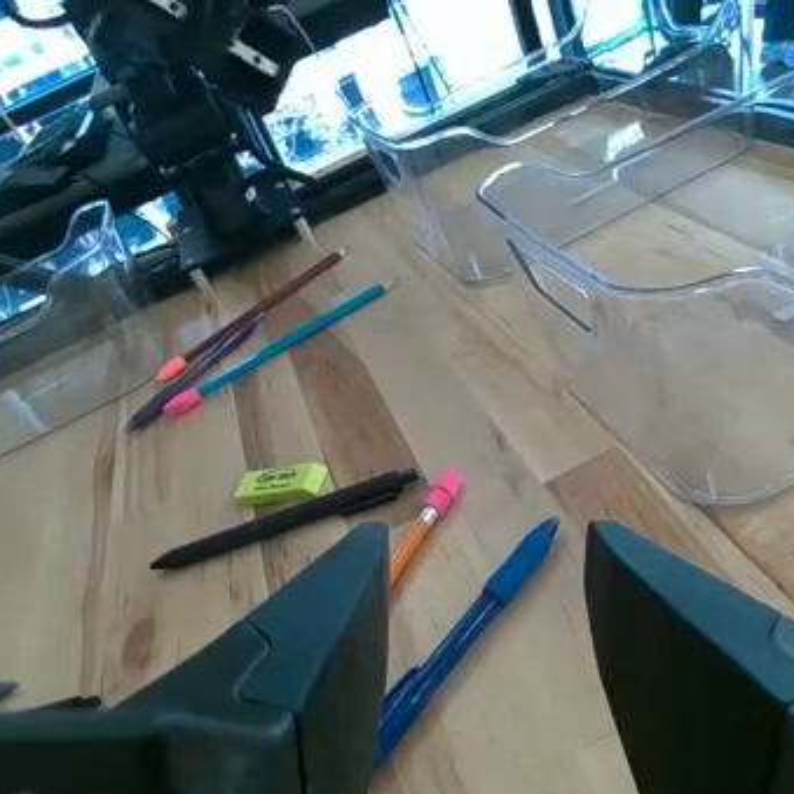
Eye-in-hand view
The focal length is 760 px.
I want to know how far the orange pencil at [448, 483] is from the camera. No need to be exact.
It's roughly 14 inches from the lens.

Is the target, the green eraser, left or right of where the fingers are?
Pretty sure it's left.

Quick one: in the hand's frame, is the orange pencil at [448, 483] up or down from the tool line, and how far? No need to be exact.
The gripper should go 4 inches down.

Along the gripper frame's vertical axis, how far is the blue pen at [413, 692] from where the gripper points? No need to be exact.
Go 5 inches down.

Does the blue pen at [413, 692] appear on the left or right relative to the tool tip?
From what I can see, left.

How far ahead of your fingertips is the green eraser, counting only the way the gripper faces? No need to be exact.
The green eraser is 10 inches ahead.

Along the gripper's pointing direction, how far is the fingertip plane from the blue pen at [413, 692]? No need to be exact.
5 inches forward.

